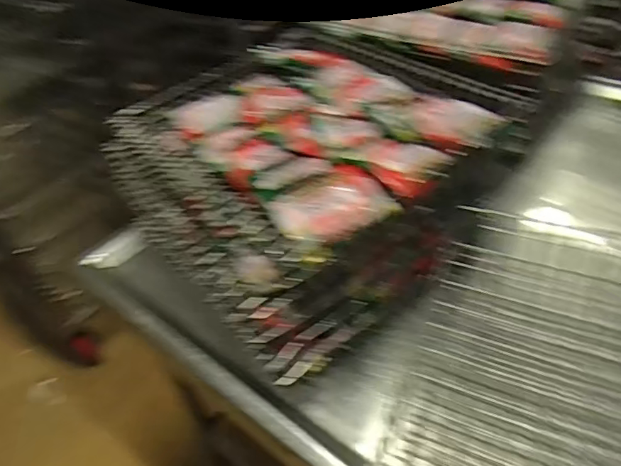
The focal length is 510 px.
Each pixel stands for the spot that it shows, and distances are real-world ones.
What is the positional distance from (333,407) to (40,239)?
1.272 meters

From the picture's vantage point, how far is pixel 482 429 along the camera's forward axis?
0.612 m

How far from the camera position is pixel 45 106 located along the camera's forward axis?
1.662 meters

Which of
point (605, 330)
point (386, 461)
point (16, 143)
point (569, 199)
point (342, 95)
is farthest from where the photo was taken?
point (16, 143)

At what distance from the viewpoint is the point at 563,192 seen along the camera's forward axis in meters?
0.978

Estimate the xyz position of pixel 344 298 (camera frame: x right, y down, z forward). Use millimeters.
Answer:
(47, 89, 686)

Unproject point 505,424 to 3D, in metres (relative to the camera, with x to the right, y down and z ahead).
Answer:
(0.240, 0.234, 0.613)

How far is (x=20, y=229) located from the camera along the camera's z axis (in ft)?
5.031

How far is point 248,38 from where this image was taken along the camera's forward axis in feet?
5.715

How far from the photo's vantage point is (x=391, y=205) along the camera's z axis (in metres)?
0.599

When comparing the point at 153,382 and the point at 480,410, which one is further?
the point at 153,382

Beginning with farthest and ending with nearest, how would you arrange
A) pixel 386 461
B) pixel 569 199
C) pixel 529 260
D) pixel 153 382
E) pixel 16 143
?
pixel 153 382 > pixel 16 143 > pixel 569 199 > pixel 529 260 > pixel 386 461

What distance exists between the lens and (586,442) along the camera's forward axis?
58.2 cm

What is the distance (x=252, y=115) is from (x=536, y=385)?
22.66 inches

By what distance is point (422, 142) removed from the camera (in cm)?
68.5

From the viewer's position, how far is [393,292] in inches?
29.55

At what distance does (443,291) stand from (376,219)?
8.39 inches

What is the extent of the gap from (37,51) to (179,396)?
1.172m

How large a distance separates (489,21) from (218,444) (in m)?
1.171

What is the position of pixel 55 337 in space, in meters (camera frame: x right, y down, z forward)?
(-0.852, 0.347, 1.713)

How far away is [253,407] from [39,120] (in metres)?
1.374

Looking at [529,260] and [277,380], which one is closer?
[277,380]

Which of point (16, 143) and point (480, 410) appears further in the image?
point (16, 143)
